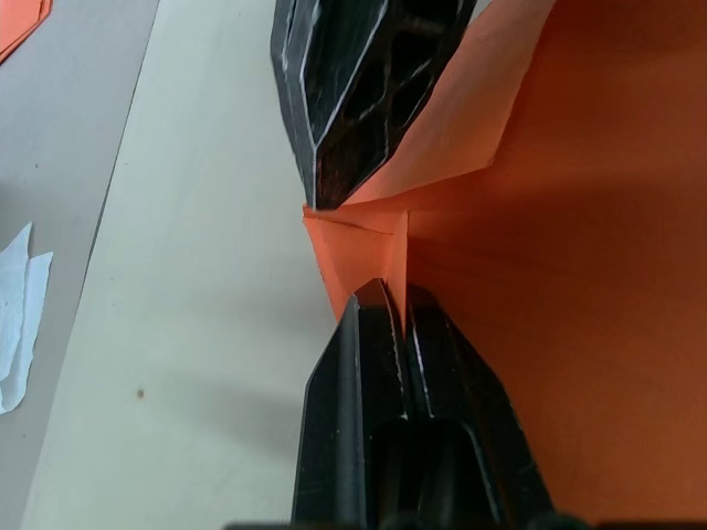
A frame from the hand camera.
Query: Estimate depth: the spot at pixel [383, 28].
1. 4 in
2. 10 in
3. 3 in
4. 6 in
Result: 3
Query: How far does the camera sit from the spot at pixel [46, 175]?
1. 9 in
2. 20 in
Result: 1
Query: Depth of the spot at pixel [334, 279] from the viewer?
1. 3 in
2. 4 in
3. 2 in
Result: 2
